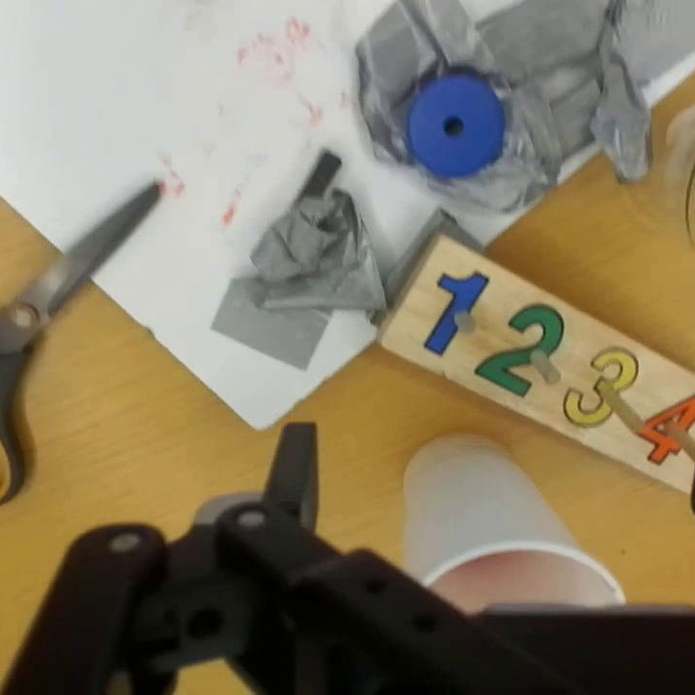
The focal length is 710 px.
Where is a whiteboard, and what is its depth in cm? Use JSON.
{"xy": [141, 105], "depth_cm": 27.9}
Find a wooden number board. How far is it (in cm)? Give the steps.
Pixel: (585, 368)
Opposite edges: (558, 432), (615, 330)
Size in pixels = sqrt((615 - 558)^2 + (432 - 330)^2) = 117 px
Physical size: about 5.5 cm
Distance from the camera = focal length * physical size / size in pixels = 710 * 5.5 / 117 = 33.4 cm
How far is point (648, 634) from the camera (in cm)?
9.2
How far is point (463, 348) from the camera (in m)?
0.308
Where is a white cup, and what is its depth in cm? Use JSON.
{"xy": [474, 502], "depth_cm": 28.2}
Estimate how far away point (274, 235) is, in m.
0.290
